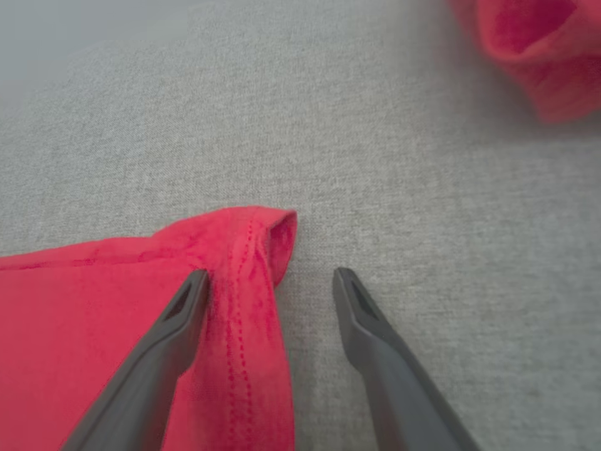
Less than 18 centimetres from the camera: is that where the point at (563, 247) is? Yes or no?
Yes.
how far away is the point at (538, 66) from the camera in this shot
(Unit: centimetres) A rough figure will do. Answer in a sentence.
The camera is 8 centimetres from the point at (538, 66).
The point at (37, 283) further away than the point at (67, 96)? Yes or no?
No.
